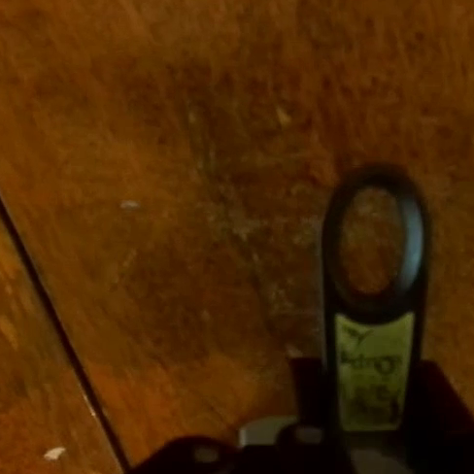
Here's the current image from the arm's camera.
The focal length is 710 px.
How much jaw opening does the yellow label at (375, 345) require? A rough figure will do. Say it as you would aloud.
Sixteen millimetres.
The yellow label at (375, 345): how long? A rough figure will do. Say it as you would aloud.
Twenty-five millimetres.
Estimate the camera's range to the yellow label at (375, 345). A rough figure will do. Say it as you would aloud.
One hundred fifty-seven millimetres.
